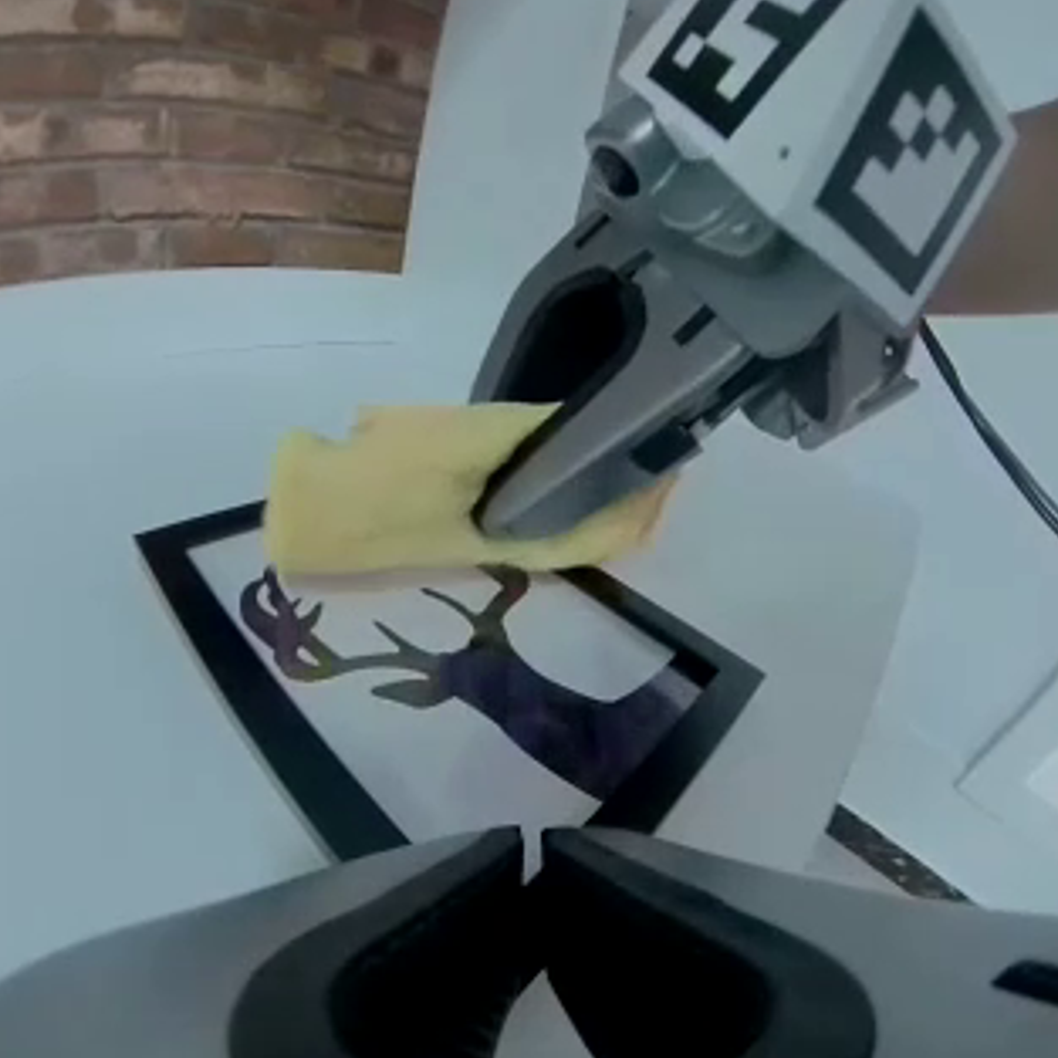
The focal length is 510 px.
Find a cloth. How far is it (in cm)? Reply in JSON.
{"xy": [373, 498], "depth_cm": 15.0}
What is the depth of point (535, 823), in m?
0.12
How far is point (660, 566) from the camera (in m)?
0.25
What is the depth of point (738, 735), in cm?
16.0
